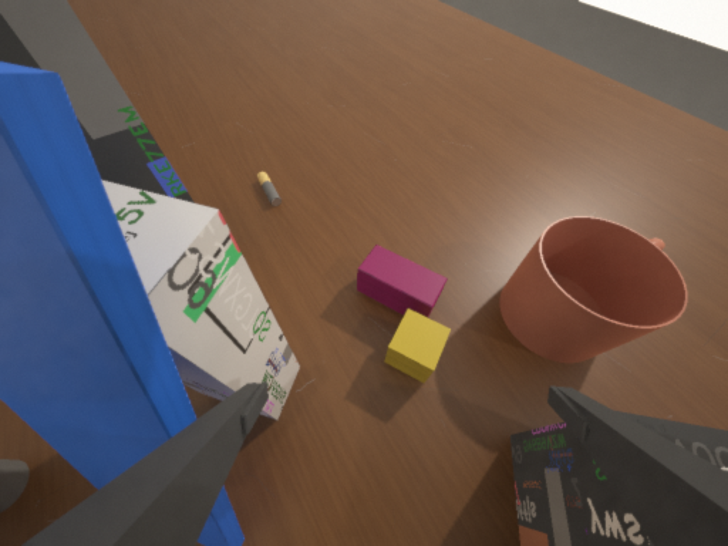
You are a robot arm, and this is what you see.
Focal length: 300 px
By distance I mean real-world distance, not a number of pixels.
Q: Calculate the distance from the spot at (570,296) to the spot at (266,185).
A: 28.8 cm
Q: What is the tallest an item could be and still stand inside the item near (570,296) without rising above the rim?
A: 6.1 cm
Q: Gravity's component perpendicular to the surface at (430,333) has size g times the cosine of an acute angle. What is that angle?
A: 0°
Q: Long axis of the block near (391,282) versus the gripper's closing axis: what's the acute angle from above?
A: 30°
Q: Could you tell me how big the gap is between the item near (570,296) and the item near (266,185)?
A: 21.6 cm
